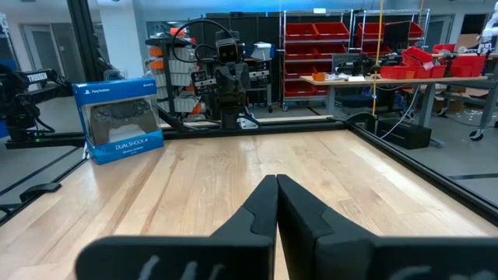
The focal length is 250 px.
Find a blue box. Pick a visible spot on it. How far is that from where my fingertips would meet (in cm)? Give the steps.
Where the fingertips would meet: at (273, 183), depth ≈ 10.9 cm
Blue box: at (117, 103), depth ≈ 58.0 cm
Ahead = object depth - fingertip depth = 58.0 - 10.9 = 47.1 cm
Right of the fingertips ≈ -31.8 cm
Down from the fingertips ≈ -10.5 cm
Total distance = √(ahead² + right² + down²) = √(47.1² + (-31.8)² + (-10.5)²) = 57.8 cm
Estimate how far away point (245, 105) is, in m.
0.771
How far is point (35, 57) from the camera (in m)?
4.840
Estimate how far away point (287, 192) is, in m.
0.085
